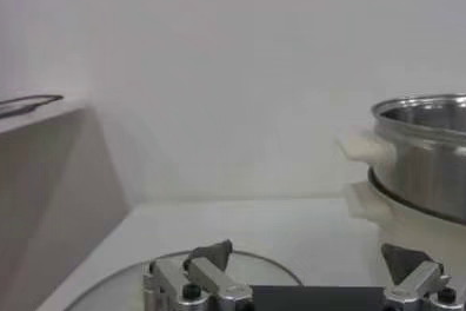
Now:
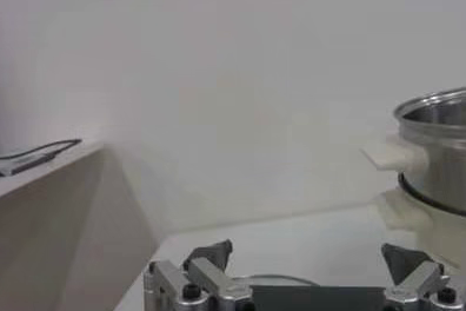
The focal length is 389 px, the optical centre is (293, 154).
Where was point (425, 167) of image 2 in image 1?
[393, 163]
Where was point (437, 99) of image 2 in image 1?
[414, 102]
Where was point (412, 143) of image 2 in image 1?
[384, 139]
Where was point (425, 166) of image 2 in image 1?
[393, 162]
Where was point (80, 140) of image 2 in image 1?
[62, 97]
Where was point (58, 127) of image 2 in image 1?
[40, 81]
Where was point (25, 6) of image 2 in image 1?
out of view
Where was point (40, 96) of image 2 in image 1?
[25, 46]
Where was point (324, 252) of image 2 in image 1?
[291, 236]
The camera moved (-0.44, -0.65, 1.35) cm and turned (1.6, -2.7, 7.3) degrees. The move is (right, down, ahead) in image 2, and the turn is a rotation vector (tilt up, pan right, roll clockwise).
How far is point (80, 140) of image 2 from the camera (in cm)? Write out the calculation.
Match in image 1: (62, 97)
Lens distortion: small
Corrected for the turn = (62, 97) rotated by (-1.6, 2.7, -7.3) degrees = (82, 137)
Parallax in y = 137 - 140 = -3 px, too small to triangulate
Depth by eye ≈ 67.1 cm
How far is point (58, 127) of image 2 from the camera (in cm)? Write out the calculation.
Match in image 1: (40, 81)
Lens distortion: small
Corrected for the turn = (40, 81) rotated by (-1.6, 2.7, -7.3) degrees = (60, 125)
Parallax in x = 60 - 58 = 2 px, too small to triangulate
Depth by eye ≈ 70.3 cm
